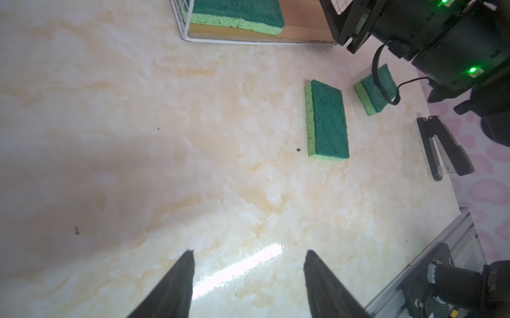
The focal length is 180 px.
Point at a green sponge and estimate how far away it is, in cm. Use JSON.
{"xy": [326, 126], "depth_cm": 27.8}
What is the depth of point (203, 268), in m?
0.186
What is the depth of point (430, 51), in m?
0.172
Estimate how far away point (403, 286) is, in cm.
31.6
